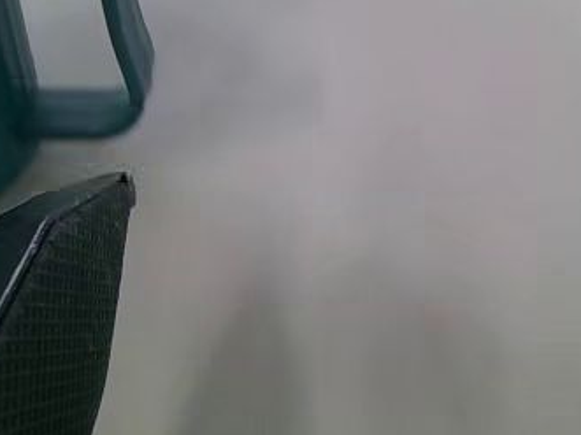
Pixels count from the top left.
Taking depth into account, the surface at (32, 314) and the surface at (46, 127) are 0.09 m apart.
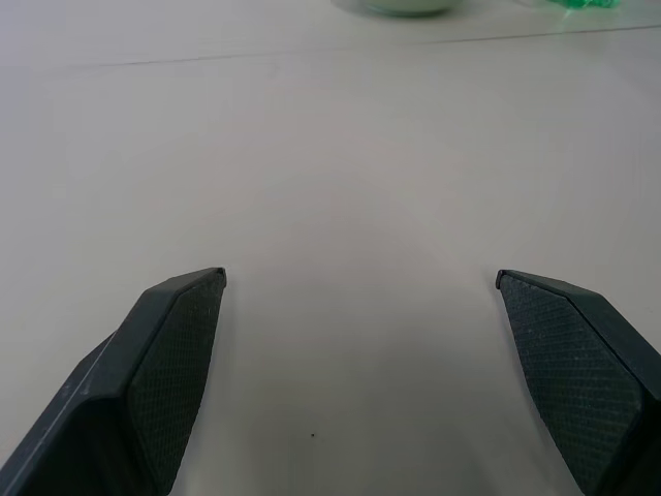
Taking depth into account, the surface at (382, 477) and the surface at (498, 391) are 0.03 m apart.
